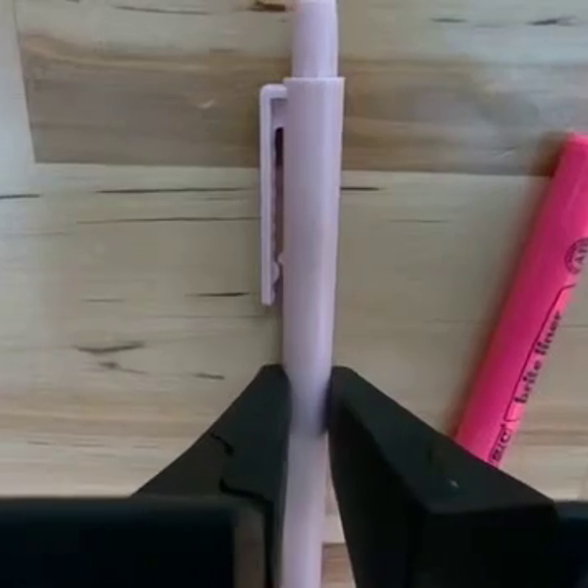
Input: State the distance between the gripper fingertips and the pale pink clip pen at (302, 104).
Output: 56 millimetres.
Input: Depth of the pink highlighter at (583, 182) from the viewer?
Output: 88 millimetres.
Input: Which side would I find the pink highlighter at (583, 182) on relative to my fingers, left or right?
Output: Right.
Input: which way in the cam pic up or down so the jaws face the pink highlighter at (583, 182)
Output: Up.
